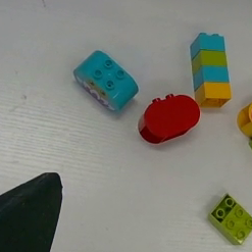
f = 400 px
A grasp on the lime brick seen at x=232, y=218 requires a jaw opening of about 0.045 metres.
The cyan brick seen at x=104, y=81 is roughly 0.045 metres across.
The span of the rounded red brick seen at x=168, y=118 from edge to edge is 0.043 metres.
